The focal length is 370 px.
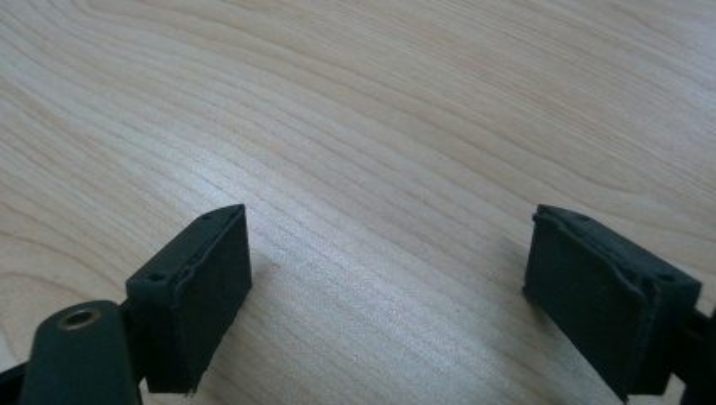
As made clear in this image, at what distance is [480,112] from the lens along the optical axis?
0.135 metres

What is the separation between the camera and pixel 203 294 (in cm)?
6.8

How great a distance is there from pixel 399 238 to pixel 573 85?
95 millimetres

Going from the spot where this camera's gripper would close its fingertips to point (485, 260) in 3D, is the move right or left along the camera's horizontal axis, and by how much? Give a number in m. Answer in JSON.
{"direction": "right", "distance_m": 0.029}

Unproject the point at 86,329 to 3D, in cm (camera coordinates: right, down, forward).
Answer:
(-4.1, 1.9, 5.5)

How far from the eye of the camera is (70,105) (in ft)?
0.447

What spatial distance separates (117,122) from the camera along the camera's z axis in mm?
133

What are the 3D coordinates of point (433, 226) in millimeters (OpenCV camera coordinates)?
(24, 8, 114)

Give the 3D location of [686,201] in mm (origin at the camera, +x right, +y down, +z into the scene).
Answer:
(106, 0, 118)

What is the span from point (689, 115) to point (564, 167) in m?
0.056

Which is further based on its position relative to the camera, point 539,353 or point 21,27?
point 21,27

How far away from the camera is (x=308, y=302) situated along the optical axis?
0.104 meters

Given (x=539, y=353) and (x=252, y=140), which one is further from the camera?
(x=252, y=140)

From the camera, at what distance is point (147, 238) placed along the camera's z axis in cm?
11.3

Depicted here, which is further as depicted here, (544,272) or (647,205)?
(647,205)

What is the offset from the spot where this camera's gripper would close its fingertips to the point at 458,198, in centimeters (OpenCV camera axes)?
(2.4, -0.8, 0.6)

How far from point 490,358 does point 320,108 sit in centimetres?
9.9

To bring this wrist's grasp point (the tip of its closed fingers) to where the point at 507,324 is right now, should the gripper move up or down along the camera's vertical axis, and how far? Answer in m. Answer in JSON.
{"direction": "down", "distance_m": 0.027}

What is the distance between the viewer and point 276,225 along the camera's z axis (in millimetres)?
115

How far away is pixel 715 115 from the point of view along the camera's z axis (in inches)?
5.27

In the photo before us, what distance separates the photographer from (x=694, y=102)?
0.137m

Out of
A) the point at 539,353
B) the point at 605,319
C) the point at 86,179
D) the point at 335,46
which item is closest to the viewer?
the point at 605,319

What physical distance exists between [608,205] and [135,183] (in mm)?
155

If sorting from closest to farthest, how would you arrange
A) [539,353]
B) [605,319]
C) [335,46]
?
[605,319]
[539,353]
[335,46]

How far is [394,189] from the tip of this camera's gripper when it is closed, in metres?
0.014

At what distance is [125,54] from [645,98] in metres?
0.205

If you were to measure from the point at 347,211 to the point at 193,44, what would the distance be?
100 millimetres
